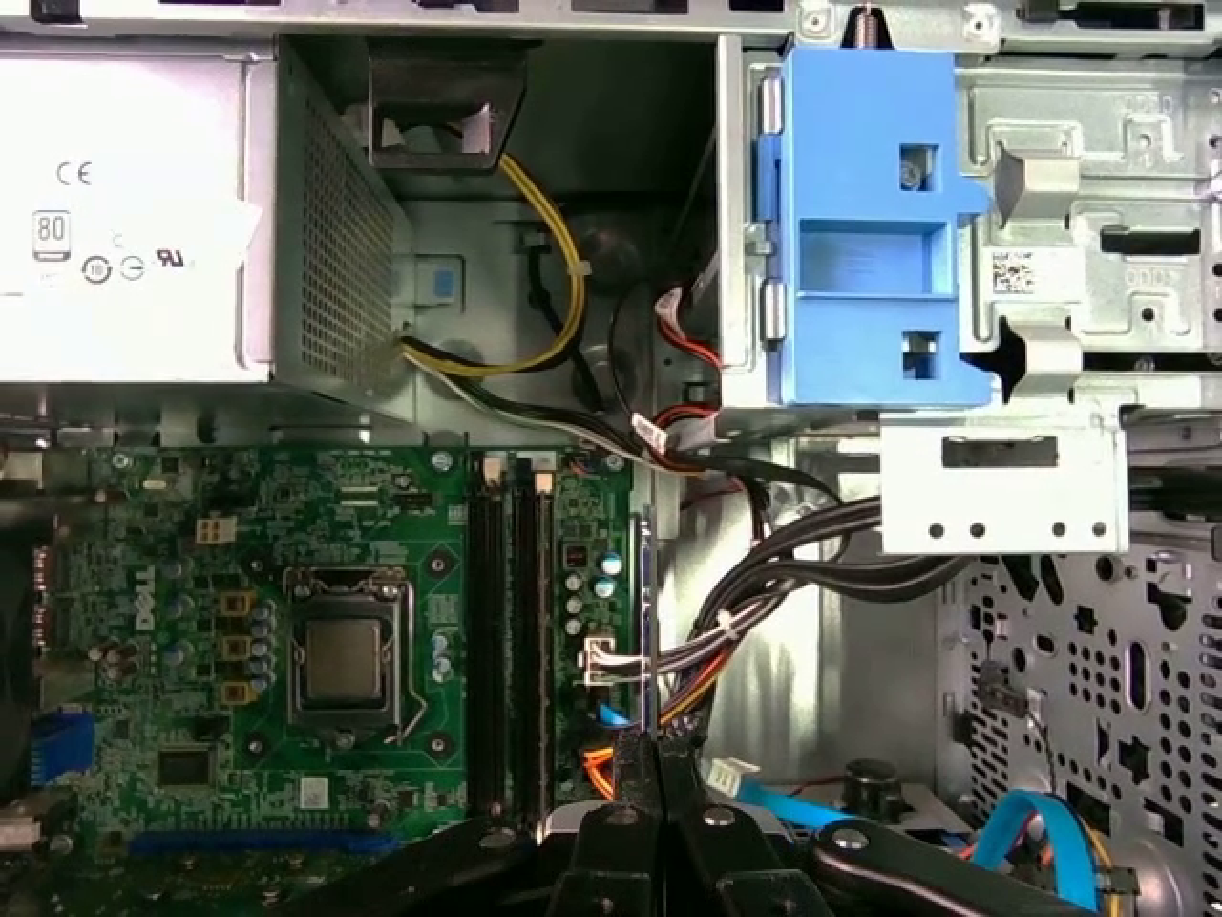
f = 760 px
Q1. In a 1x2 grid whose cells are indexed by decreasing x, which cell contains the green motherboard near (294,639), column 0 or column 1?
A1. column 1

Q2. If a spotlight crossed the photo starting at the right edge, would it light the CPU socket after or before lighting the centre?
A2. after

